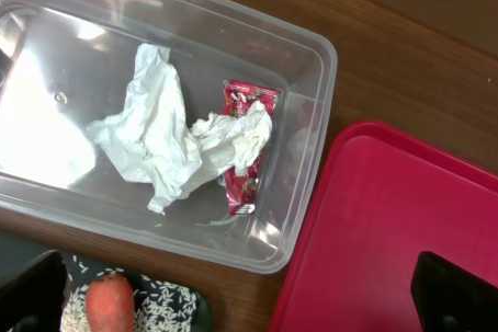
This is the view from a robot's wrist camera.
**Is the white tissue seen at (168, 156) less than 5 inches from where the fingers end? Return a boolean.**
false

**How much does the wrist need to advance for the fingertips to be even with the red wrapper? (in inches)**
~10.3 inches

